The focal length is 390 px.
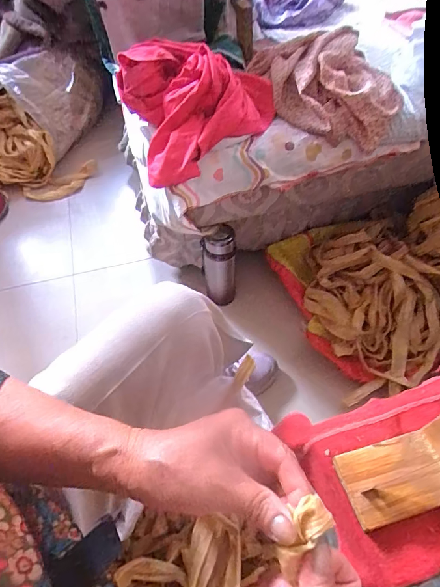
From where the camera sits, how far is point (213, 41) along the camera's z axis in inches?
33.34

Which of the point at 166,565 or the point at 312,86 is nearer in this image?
the point at 166,565

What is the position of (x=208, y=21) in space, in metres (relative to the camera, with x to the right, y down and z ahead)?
(-0.023, -0.553, 0.789)

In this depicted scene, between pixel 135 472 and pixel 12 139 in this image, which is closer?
pixel 135 472

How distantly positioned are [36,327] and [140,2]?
0.84 meters

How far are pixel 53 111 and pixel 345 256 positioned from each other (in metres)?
1.10

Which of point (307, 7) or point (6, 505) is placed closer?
point (6, 505)

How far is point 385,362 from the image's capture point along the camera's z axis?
83.1 cm

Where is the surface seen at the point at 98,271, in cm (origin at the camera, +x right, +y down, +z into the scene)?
(-32.7, -5.9, 104.5)

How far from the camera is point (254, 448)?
0.844ft

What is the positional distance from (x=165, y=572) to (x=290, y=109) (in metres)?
0.72

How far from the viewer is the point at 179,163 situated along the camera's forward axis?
0.63 meters

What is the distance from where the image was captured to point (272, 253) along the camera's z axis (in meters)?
0.98

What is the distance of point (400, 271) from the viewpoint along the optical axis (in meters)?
0.83

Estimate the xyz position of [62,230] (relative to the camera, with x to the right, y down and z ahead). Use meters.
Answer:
(-0.472, -0.190, 1.163)

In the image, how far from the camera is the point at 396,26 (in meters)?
0.94

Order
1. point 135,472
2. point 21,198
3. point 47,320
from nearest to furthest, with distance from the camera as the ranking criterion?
point 135,472, point 47,320, point 21,198

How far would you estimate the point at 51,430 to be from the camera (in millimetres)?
268

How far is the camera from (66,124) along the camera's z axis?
1.33 m

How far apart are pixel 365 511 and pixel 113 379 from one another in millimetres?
254

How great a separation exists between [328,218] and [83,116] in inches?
37.53

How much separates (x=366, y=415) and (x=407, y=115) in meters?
0.57

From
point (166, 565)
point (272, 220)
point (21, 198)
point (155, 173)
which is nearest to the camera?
point (166, 565)
